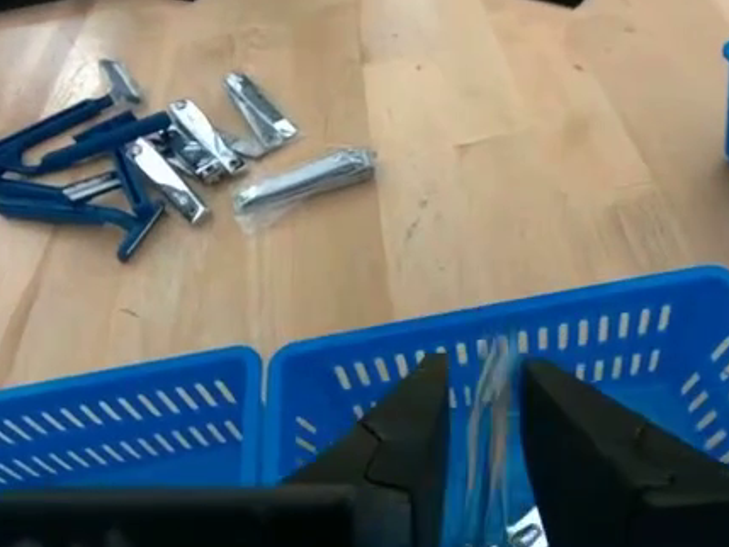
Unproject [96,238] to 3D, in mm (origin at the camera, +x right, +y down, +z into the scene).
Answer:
(-149, -19, 327)

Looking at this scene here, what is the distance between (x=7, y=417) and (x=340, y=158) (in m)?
0.187

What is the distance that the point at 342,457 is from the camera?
0.215 ft

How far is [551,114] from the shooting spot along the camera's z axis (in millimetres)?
307

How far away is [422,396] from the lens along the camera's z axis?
0.273ft

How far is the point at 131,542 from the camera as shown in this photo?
38mm

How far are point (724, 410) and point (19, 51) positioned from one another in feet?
1.850

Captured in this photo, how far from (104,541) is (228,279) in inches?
9.98

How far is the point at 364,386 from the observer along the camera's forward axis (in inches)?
7.60

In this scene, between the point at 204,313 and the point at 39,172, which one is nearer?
the point at 204,313

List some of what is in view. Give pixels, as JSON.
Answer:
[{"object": "thin silvery toiletry", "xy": [488, 400]}]

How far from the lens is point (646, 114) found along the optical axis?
29.0 centimetres

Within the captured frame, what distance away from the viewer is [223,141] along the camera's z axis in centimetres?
34.4

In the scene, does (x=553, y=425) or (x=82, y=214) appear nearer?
(x=553, y=425)

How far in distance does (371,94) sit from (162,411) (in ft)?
0.778

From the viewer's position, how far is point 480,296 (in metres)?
0.245

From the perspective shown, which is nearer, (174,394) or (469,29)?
(174,394)

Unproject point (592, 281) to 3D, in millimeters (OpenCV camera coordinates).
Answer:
(102, 3, 236)
